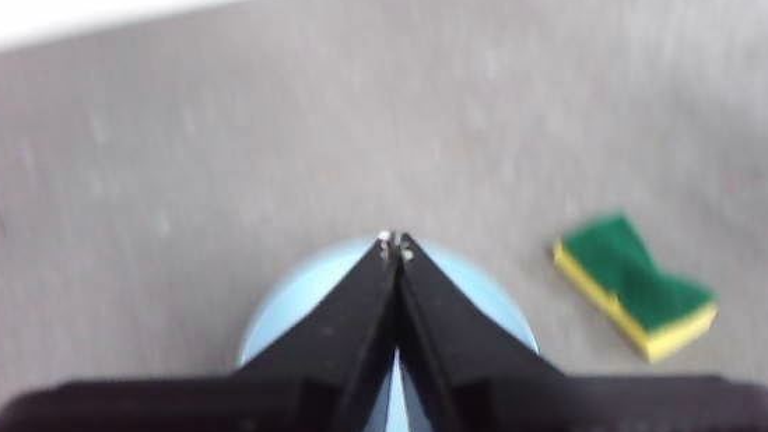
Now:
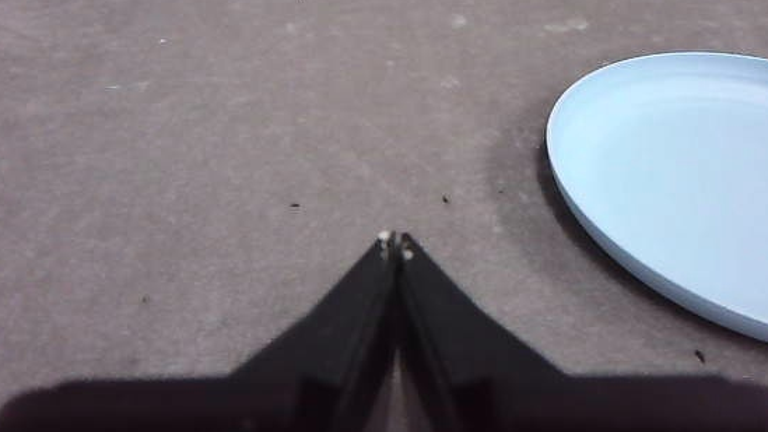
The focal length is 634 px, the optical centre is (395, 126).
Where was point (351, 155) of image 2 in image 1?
hidden
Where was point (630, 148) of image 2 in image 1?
hidden
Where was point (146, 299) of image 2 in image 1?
out of view
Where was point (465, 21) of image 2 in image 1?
[165, 220]
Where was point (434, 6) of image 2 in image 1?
[134, 204]
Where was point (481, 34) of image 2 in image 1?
[181, 234]
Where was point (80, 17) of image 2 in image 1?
out of view
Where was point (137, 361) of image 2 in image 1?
out of view
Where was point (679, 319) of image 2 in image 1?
out of view
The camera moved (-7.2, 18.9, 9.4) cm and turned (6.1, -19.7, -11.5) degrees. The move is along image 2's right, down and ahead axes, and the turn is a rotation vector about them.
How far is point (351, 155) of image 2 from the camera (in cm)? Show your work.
In image 1: hidden, so can't triangulate
Depth by eye: about 33.1 cm
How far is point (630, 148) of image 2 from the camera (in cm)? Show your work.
In image 1: hidden, so can't triangulate
Depth by eye: about 32.7 cm
